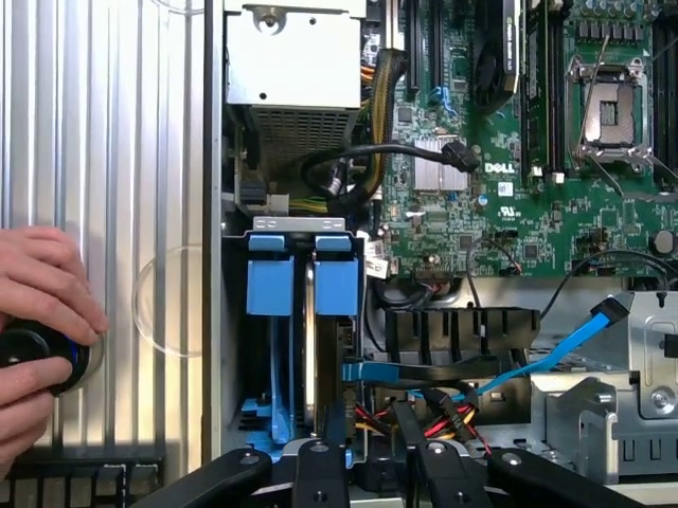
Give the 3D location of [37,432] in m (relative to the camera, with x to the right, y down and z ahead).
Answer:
(-0.211, 0.122, 0.289)

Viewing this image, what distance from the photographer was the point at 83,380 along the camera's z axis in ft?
1.121

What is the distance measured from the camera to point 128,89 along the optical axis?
35.2 centimetres

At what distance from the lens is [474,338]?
273 millimetres

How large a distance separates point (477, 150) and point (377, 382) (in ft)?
0.753

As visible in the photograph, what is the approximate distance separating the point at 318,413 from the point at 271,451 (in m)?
0.033

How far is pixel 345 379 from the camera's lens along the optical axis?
19.5 cm

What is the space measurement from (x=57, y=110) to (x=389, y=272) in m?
0.309

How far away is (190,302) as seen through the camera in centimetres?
35.2

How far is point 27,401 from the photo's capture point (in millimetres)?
275

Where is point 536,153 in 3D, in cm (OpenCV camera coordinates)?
(16.2, -8.6, 33.8)

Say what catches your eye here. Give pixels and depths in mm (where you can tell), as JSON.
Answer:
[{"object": "blue SATA cable", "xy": [551, 355]}, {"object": "black knob", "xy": [32, 355], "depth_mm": 290}, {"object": "disk", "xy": [309, 361], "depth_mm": 207}]

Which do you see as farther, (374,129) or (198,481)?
(374,129)

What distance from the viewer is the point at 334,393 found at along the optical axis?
0.678ft

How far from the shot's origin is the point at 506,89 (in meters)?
0.286

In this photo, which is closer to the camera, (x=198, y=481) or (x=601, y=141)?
(x=198, y=481)

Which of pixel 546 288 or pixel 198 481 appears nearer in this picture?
pixel 198 481
